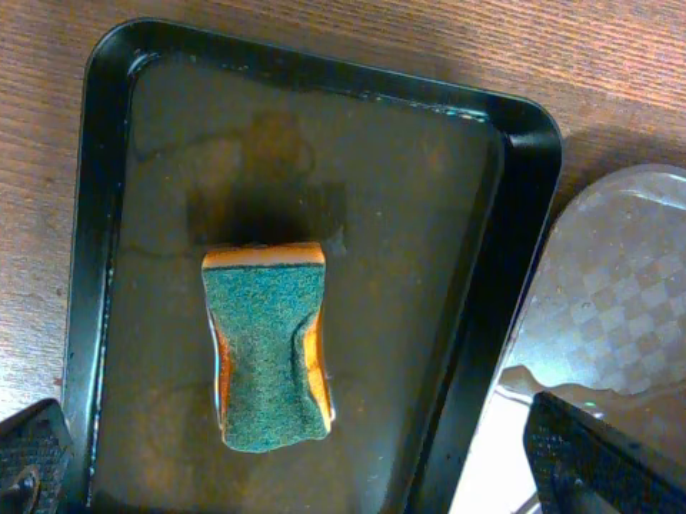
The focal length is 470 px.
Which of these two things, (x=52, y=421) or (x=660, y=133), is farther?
(x=660, y=133)

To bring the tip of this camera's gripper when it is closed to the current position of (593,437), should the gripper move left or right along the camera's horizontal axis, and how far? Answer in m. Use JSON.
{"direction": "right", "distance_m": 0.050}

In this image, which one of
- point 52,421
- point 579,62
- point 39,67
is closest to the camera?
point 52,421

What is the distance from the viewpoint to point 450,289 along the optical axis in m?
0.248

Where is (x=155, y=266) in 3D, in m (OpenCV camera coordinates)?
(-0.092, 0.005, 0.220)

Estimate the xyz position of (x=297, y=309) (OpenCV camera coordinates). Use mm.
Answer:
(-20, 23, 204)

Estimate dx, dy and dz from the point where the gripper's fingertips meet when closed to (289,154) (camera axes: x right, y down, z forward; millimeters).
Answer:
(-16, -82, 123)

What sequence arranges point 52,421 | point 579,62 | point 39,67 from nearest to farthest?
point 52,421 → point 39,67 → point 579,62

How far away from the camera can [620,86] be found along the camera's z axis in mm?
238

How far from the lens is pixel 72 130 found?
200mm

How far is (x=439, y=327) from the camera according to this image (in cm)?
25.2

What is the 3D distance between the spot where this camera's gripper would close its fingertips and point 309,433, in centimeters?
13.8

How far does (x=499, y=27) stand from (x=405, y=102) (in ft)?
0.180

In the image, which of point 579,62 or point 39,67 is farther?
point 579,62

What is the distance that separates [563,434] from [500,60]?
0.621 ft

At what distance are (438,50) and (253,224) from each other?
4.66 inches

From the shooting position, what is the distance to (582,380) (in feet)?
0.901

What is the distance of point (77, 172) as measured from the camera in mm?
177

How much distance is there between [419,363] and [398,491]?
0.270 feet

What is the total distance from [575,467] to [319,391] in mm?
151

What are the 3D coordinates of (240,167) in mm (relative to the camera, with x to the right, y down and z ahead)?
(-49, -42, 216)

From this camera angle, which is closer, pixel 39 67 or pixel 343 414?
pixel 39 67

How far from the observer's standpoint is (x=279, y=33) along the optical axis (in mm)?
206

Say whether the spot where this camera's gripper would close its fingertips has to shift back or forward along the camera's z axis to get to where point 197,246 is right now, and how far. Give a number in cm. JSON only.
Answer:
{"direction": "forward", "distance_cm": 12.6}

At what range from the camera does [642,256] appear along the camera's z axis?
0.261m

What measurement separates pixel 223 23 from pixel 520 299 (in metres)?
0.180

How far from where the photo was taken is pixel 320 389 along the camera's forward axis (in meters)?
0.224
